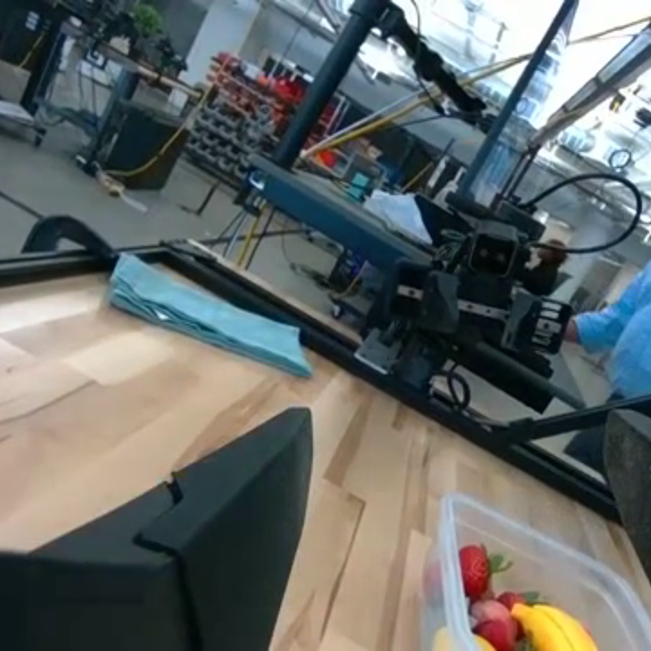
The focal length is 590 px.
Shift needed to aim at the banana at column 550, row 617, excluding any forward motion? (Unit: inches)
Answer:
right 2.8, down 8.5
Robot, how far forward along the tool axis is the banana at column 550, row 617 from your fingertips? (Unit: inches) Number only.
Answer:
6.5
